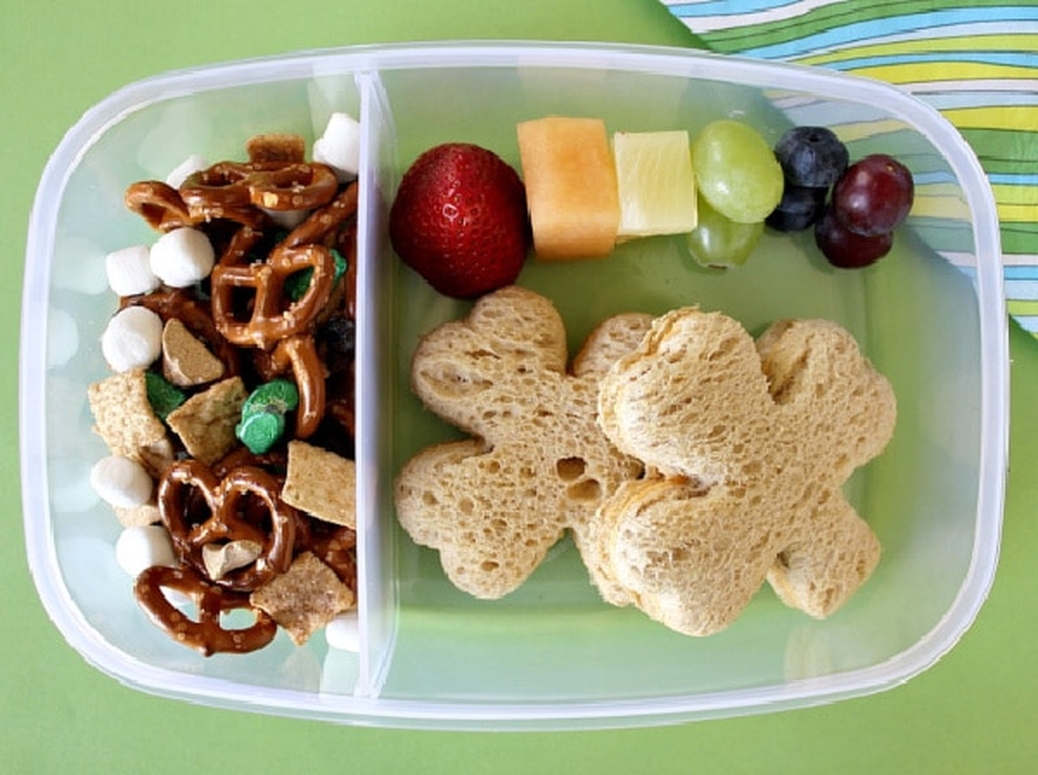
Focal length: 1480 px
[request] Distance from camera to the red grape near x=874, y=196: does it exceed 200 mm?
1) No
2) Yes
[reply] 2
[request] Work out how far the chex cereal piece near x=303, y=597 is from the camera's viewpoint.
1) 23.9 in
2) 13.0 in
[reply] 2
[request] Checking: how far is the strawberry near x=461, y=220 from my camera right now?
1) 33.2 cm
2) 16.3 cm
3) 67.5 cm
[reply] 1
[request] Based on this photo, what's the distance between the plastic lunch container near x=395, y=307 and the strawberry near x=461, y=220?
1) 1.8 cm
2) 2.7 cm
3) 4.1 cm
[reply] 3
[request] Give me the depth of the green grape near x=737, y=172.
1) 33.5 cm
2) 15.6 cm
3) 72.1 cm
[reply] 1
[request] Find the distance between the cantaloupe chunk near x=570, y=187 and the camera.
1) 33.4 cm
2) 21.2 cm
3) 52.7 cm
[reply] 1
